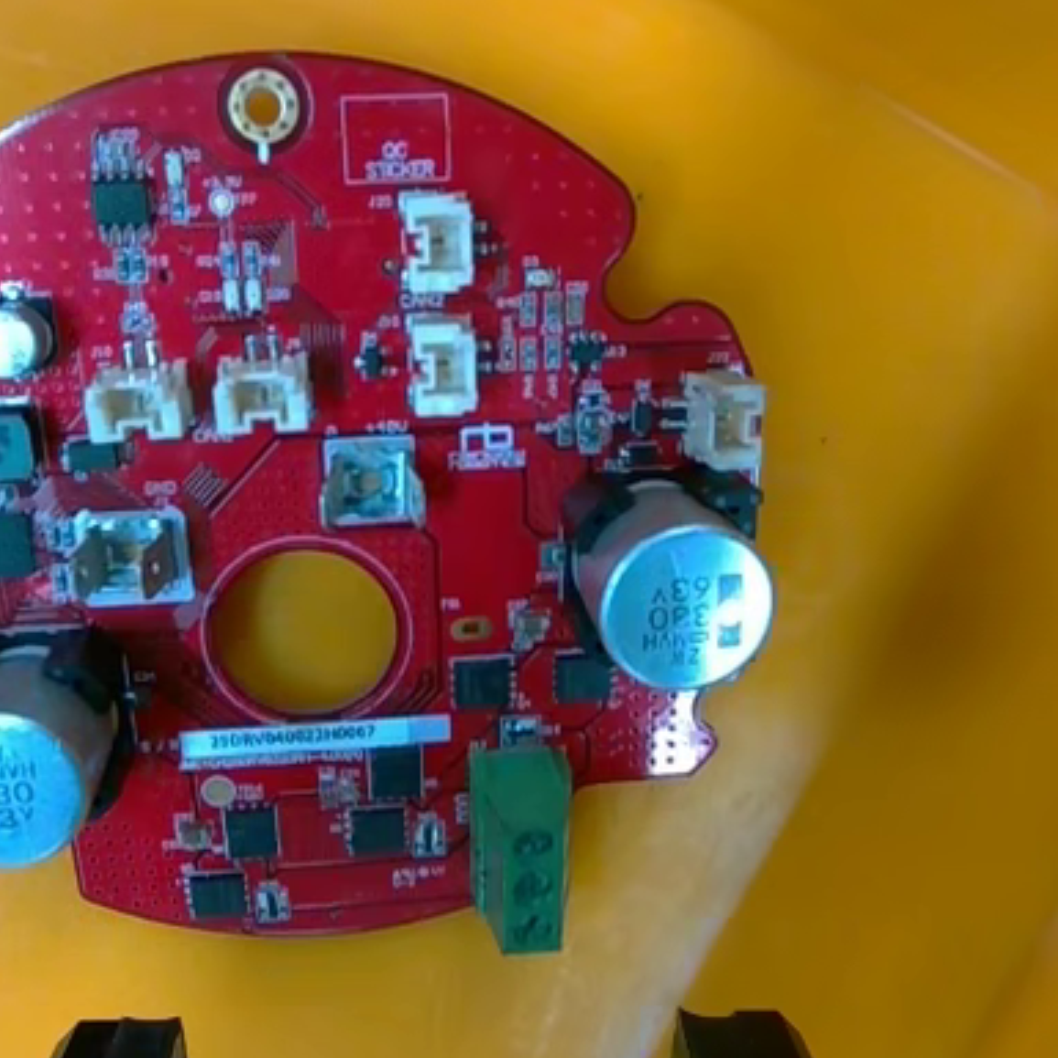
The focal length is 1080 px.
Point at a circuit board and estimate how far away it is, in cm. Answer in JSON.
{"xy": [147, 350], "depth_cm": 9.8}
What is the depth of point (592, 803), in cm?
12.3
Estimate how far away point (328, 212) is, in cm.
9.6
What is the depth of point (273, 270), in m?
0.097
